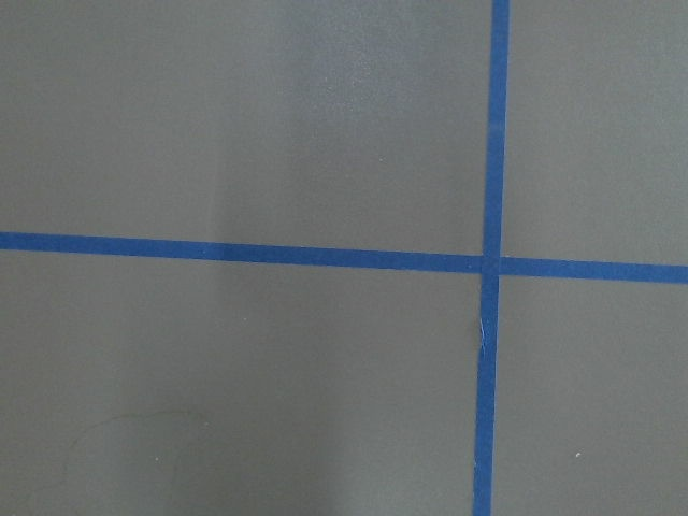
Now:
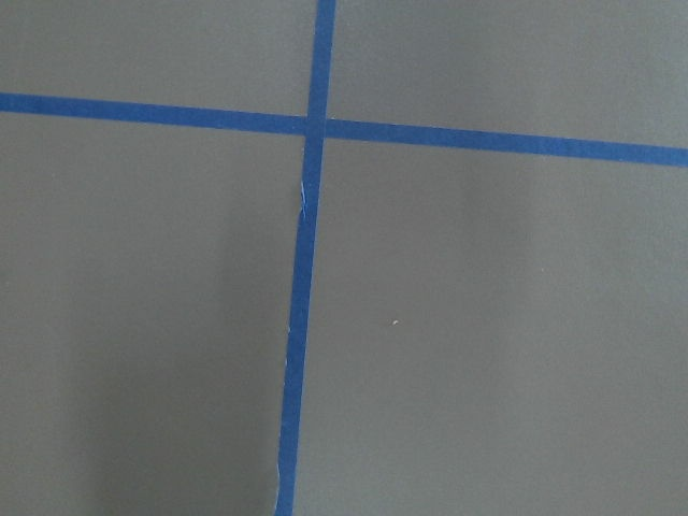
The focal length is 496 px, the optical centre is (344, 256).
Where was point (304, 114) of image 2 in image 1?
[480, 253]
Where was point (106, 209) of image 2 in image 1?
[295, 350]
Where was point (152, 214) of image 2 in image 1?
[338, 354]
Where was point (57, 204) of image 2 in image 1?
[248, 347]
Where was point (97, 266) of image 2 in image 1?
[287, 406]
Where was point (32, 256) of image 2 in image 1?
[225, 398]
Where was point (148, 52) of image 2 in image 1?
[331, 200]
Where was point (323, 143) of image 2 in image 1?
[498, 280]
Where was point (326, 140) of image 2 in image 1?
[501, 277]
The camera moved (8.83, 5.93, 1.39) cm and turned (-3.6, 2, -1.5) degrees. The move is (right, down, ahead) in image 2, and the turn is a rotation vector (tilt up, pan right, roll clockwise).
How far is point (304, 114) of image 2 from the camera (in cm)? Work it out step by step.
Match in image 1: (480, 253)
Lens distortion: small
Without the rotation = (480, 253) rotated by (3.6, -2, 1.5) degrees = (462, 225)
Parallax in x = 462 - 304 = 158 px
Pixels from centre = 462 - 344 = 118 px
Depth = (focal length * move right - pixels from centre * move ahead) / parallax = (496 * 8.83 - 118 * 1.39) / 158 = (4379.68 - 164.02) / 158 = 4215.66 / 158 = 26.7 cm
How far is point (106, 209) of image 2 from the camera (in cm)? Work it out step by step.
Match in image 1: (295, 350)
Lens distortion: small
Without the rotation = (295, 350) rotated by (3.6, -2, 1.5) degrees = (276, 317)
Parallax in x = 276 - 106 = 170 px
Pixels from centre = 276 - 344 = -68 px
Depth = (focal length * move right - pixels from centre * move ahead) / parallax = (496 * 8.83 - (-68) * 1.39) / 170 = (4379.68 - (-94.52)) / 170 = 4474.2 / 170 = 26.3 cm
